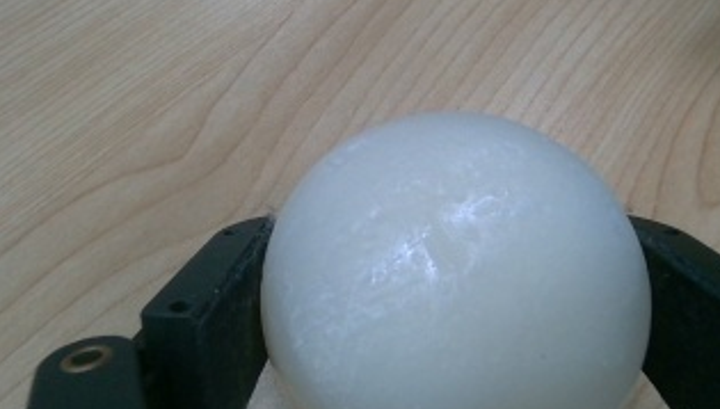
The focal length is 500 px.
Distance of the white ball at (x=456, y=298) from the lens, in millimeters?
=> 66 mm
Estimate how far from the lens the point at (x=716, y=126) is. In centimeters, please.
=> 13.2 cm
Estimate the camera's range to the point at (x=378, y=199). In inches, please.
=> 2.9 in
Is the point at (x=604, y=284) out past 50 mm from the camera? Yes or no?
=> yes
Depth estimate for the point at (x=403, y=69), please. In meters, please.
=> 0.149 m
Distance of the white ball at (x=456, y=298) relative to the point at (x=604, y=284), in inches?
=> 0.9 in
